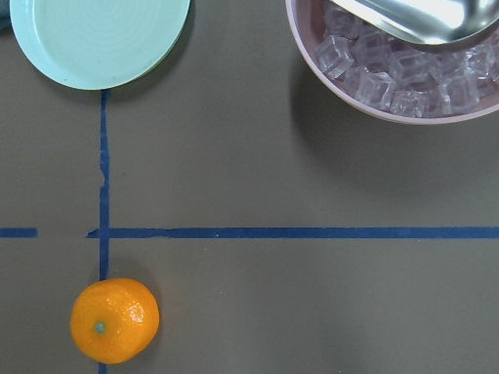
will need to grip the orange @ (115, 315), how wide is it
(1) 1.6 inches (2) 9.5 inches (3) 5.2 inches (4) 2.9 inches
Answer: (4)
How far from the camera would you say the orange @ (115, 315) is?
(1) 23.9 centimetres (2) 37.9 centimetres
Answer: (2)
